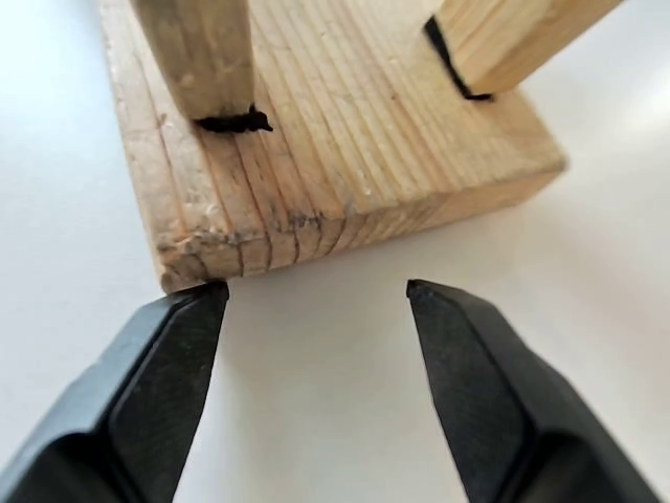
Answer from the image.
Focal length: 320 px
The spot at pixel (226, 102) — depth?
About 82 mm
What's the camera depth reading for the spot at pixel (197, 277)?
About 85 mm
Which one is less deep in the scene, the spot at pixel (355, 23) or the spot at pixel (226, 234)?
The spot at pixel (226, 234)
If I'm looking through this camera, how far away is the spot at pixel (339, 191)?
About 94 mm
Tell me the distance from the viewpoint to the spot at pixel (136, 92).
About 87 mm
